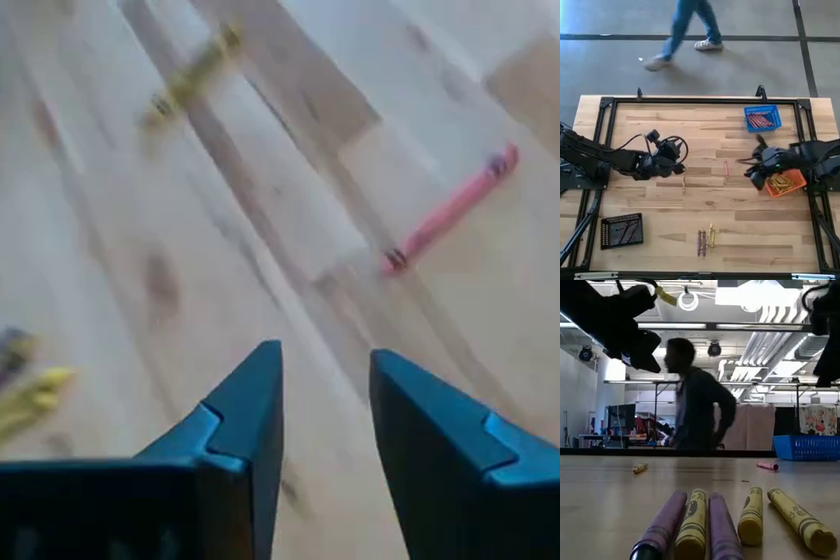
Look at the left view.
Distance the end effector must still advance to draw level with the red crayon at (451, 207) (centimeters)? 13.5 cm
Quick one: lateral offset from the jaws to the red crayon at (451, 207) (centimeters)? 6.3 cm right
